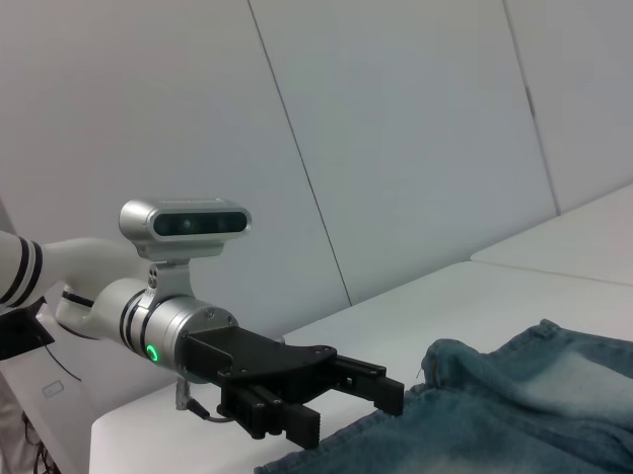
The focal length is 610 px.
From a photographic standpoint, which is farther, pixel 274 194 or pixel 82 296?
pixel 274 194

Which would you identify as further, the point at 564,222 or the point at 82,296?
the point at 564,222

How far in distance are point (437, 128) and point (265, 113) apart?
10.68 inches

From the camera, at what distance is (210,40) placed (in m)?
0.853

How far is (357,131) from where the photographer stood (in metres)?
0.924

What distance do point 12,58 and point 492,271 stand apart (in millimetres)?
688

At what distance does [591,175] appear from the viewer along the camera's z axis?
40.81 inches

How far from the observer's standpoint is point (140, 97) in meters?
0.834

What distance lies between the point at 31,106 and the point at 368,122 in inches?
18.14

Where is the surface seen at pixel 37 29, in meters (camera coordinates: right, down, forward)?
(-0.354, -0.263, 0.791)

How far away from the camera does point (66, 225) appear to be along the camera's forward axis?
0.825m

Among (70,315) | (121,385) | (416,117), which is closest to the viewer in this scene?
(70,315)

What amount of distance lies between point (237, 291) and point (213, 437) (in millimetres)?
298

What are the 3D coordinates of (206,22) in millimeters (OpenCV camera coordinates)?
(-150, -293, 849)

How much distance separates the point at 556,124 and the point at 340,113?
367 mm

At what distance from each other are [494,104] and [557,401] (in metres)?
0.645

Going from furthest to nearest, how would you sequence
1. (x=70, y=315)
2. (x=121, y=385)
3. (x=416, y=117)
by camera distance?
(x=416, y=117) > (x=121, y=385) > (x=70, y=315)

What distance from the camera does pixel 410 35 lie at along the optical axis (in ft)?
3.044

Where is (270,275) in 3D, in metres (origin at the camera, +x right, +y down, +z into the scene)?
(-0.069, 0.058, 0.912)

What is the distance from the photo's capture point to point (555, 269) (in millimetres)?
781

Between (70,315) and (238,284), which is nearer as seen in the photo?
(70,315)

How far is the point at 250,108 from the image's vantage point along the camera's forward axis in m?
0.878

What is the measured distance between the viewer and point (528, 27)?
97.3cm
